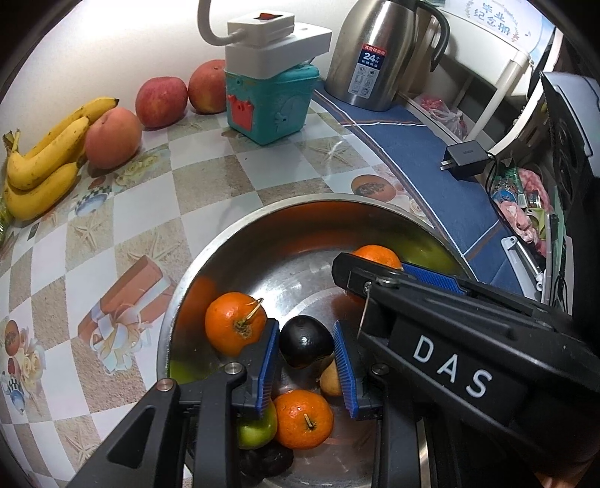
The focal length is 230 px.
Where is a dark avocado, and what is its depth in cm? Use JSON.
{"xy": [306, 338], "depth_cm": 11.2}
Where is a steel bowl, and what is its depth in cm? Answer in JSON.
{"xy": [180, 300], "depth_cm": 11.1}
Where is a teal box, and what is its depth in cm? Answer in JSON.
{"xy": [270, 109], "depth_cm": 18.0}
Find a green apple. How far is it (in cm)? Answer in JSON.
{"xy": [257, 428], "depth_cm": 7.7}
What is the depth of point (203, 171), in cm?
19.0
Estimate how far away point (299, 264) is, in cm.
16.5
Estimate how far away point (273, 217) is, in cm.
14.6
